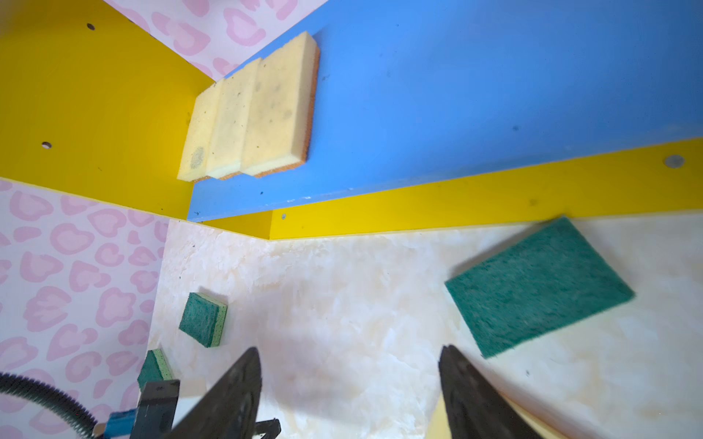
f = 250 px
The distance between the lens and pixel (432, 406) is twenty-four centimetres.
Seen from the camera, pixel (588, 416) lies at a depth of nineteen centimetres.
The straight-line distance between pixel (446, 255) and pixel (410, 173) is fifteen centimetres.
